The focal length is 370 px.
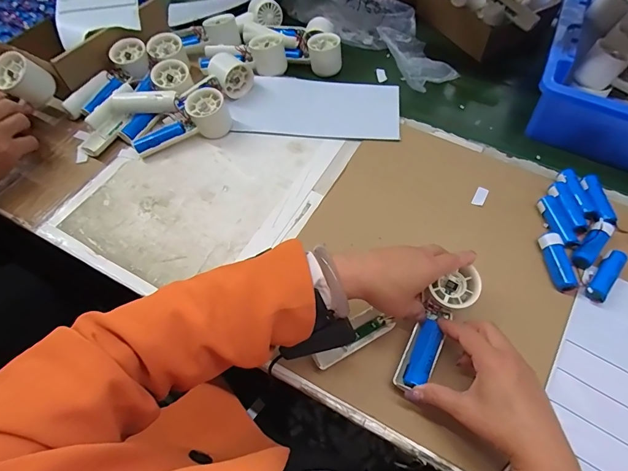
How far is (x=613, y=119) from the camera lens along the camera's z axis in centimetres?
52.4

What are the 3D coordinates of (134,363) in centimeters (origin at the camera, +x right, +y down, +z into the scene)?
(-13.6, 9.8, 29.1)

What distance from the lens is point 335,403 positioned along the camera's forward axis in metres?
0.40

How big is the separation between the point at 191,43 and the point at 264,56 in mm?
137

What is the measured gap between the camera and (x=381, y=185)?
1.790ft

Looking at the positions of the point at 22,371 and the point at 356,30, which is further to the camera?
the point at 356,30

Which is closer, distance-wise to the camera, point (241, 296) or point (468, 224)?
point (241, 296)

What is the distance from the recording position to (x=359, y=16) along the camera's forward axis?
693 mm

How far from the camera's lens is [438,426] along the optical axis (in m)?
0.38

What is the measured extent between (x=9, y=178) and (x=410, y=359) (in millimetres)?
590

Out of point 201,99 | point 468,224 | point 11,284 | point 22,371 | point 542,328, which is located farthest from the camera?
point 11,284

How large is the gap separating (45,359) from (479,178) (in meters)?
0.54

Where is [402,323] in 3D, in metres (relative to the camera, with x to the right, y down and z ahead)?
(0.101, 0.101, 0.423)

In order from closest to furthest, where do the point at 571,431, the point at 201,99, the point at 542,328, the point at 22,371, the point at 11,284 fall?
the point at 22,371 < the point at 571,431 < the point at 542,328 < the point at 201,99 < the point at 11,284

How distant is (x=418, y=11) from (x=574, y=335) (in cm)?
70.2

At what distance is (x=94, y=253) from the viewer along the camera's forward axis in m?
0.51

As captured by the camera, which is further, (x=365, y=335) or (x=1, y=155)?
(x=1, y=155)

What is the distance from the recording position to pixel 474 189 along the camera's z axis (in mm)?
533

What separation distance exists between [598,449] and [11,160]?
0.79 meters

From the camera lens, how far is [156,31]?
66.4 cm

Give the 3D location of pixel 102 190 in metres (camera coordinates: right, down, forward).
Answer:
(-0.305, -0.065, 0.558)

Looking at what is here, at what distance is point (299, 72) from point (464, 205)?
39.2 cm

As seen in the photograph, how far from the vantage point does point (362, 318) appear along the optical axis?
424mm
